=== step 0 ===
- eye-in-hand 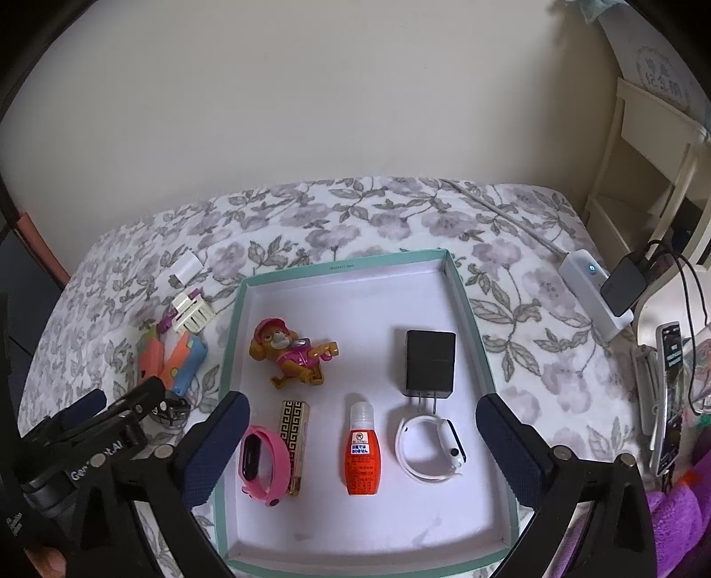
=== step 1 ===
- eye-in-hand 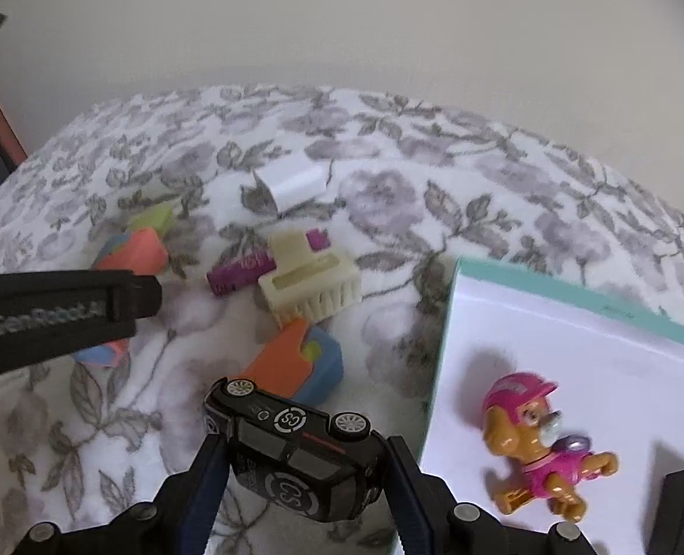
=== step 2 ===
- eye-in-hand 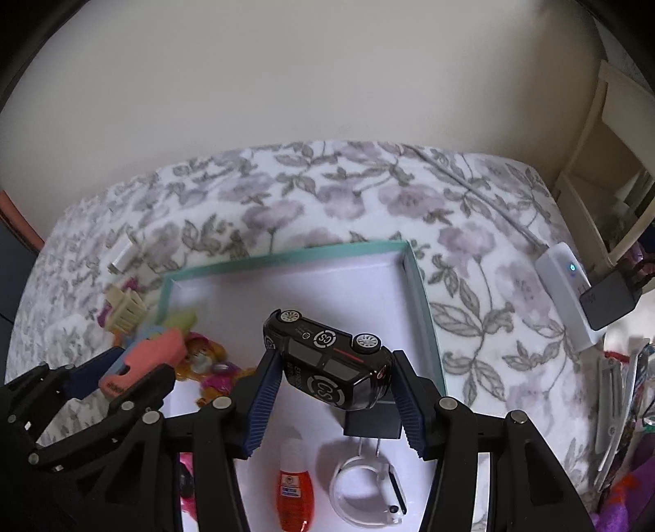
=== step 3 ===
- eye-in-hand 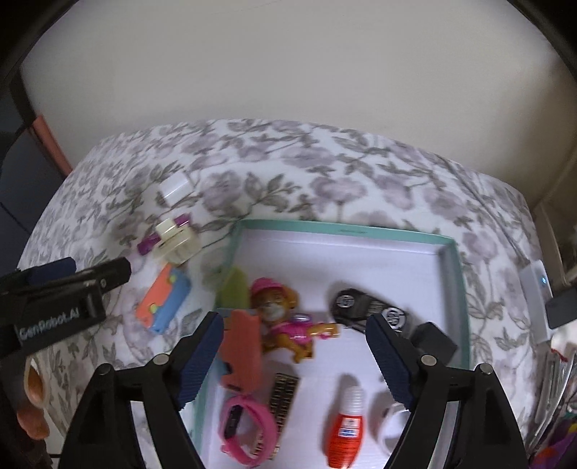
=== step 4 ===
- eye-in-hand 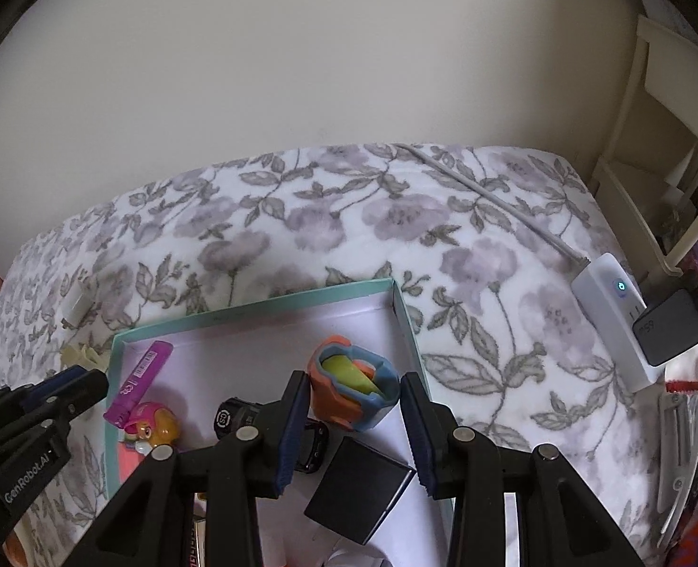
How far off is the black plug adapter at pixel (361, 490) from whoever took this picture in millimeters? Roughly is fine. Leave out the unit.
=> 117
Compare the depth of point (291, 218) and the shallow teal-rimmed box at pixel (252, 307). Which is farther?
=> point (291, 218)
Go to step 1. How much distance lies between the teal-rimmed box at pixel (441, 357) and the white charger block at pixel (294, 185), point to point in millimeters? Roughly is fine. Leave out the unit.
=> 163
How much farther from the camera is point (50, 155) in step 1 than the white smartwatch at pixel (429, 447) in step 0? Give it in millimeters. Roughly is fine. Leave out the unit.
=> 270
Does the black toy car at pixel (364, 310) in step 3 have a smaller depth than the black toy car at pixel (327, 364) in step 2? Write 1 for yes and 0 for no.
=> 0
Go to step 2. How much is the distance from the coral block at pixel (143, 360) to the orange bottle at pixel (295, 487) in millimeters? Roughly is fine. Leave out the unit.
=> 127
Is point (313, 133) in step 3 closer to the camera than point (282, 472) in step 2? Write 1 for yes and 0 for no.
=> 0
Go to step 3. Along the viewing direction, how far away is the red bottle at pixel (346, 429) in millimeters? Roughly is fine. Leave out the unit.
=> 128
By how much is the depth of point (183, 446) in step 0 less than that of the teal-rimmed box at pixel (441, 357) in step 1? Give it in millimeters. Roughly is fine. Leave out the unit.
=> 93
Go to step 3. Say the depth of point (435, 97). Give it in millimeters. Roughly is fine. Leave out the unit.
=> 241
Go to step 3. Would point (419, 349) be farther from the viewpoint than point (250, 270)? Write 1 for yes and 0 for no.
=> 0
